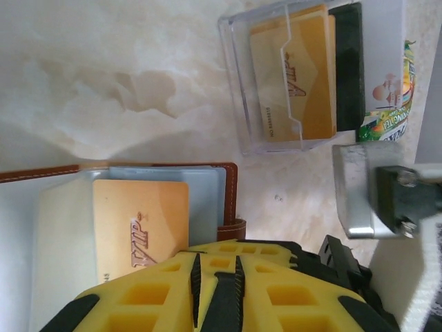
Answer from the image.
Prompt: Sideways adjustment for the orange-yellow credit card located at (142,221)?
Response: left by 1.7 inches

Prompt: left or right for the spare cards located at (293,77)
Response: right

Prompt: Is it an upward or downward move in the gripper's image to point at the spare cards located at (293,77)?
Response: up

